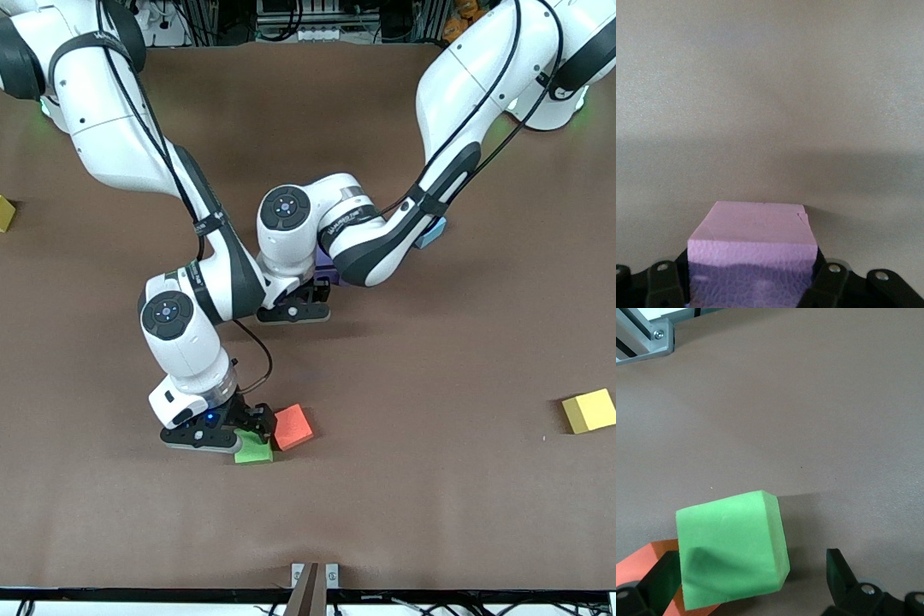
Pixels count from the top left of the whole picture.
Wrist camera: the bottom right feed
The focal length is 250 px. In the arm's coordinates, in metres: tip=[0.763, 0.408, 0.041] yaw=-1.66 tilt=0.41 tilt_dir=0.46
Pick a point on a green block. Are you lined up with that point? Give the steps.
Green block: at (731, 548)
Spot straight below the gripper: (753, 553)
Gap right in the picture ≈ -0.008 m
Gap up in the picture ≈ 0.004 m
Picture right, in the arm's axes = (cos(yaw), sin(yaw)) = (cos(-1.66), sin(-1.66)) = (-0.089, -0.996)
Picture up, in the arm's axes = (-sin(yaw), cos(yaw)) = (0.996, -0.089)
Move = gap right × picture right + gap up × picture up = -0.008 × (-0.089, -0.996) + 0.004 × (0.996, -0.089) = (0.005, 0.008) m
Goal = tip + move = (0.763, 0.408) + (0.005, 0.008) = (0.768, 0.416) m
Distance to move = √(0.005² + 0.008²) = 0.009 m
Lined up (within 0.02 m)? 0.009 < 0.02, so yes
